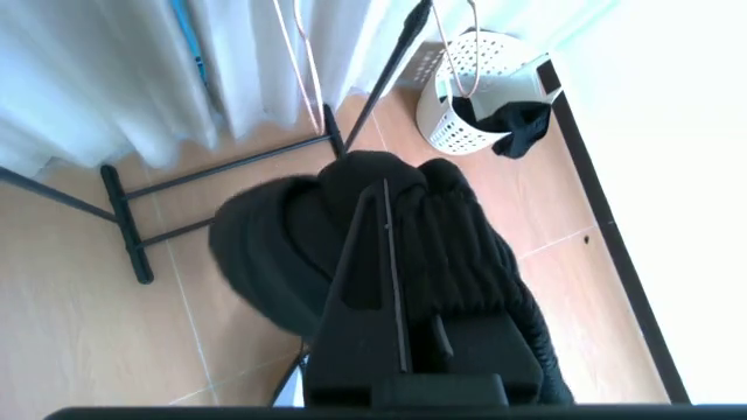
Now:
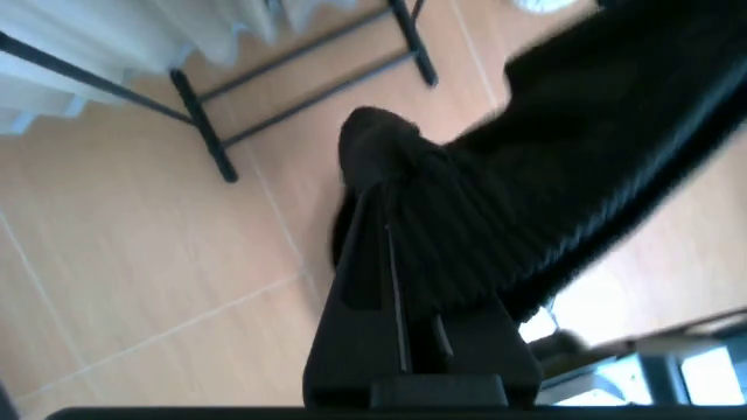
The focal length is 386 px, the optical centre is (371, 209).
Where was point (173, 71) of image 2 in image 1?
[104, 168]
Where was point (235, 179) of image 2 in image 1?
[150, 279]
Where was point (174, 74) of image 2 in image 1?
[105, 170]
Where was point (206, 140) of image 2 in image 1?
[125, 237]
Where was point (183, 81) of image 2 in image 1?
[113, 178]
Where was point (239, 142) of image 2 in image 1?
[162, 242]
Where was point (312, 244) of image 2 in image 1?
[224, 354]
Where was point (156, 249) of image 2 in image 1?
[36, 354]
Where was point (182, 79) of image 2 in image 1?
[112, 177]
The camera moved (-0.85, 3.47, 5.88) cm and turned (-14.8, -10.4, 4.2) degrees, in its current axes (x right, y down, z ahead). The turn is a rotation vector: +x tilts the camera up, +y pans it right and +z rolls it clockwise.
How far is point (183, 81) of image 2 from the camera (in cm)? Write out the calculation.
In image 1: (113, 178)
Lens distortion: small
Corrected for the turn = (113, 178) rotated by (14.8, 10.4, -4.2) degrees = (190, 97)
Parallax in y = 97 - 81 = 16 px
Pixels from centre = 97 - 209 = -112 px
Depth = (focal length * move down - pixels from centre * move ahead) / parallax = (386 * 3.47 - (-112) * 5.88) / 16 = (1339.42 - (-658.56)) / 16 = 1997.98 / 16 = 124.9 cm
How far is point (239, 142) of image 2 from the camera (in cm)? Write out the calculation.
In image 1: (162, 242)
Lens distortion: small
Corrected for the turn = (162, 242) rotated by (14.8, 10.4, -4.2) degrees = (244, 155)
Parallax in y = 155 - 142 = 13 px
Pixels from centre = 155 - 209 = -54 px
Depth = (focal length * move down - pixels from centre * move ahead) / parallax = (386 * 3.47 - (-54) * 5.88) / 13 = (1339.42 - (-317.52)) / 13 = 1656.94 / 13 = 127.5 cm
